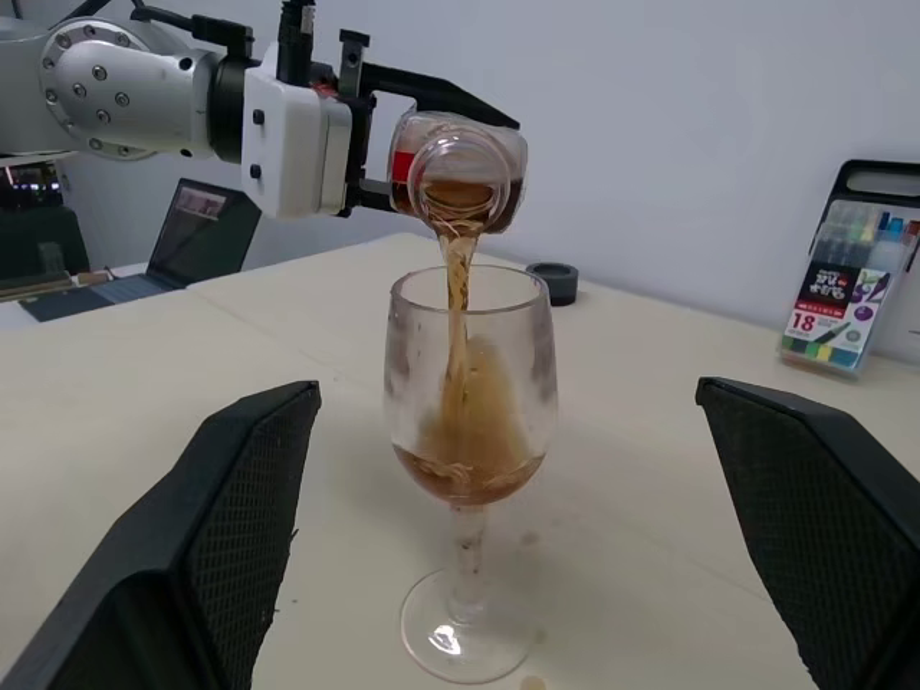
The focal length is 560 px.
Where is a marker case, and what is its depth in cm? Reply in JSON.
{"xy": [843, 270], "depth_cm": 50.9}
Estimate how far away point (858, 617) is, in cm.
6.4
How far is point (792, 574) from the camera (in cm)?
7.5
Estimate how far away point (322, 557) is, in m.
0.303
